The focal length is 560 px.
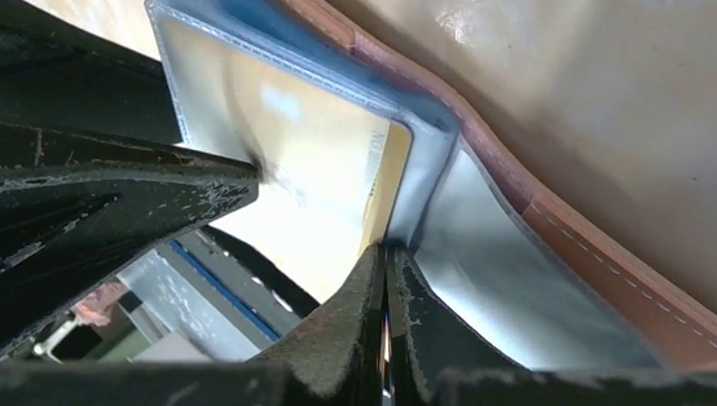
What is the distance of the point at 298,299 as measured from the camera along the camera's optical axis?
0.898 ft

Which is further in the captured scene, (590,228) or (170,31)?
(170,31)

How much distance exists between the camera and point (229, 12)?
0.12m

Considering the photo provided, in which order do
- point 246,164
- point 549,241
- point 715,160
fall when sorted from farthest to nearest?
point 246,164 → point 549,241 → point 715,160

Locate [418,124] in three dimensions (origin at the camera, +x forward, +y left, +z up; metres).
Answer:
(0.099, -0.011, 0.014)

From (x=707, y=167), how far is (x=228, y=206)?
10.7 centimetres

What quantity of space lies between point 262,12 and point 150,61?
4.1 centimetres

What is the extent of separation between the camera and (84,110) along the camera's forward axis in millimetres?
135

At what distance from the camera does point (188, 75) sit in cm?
13.2

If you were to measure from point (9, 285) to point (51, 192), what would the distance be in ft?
0.09

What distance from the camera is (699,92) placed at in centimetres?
6.7

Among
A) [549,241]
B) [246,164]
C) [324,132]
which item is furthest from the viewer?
[246,164]

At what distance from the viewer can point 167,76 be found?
137mm

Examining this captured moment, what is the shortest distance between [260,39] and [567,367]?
0.09 metres

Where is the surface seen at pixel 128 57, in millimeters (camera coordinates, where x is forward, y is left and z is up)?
(132, 53, 34)

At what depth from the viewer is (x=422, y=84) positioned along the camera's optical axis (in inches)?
3.86

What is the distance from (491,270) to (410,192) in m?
0.02

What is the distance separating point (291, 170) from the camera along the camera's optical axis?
0.14 m

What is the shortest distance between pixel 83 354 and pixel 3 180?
3.75 meters

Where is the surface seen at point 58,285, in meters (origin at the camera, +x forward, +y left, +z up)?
(0.126, 0.064, -0.018)

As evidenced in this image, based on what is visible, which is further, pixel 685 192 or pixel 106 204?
pixel 106 204

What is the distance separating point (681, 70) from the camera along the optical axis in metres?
0.07

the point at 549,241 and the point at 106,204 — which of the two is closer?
the point at 549,241
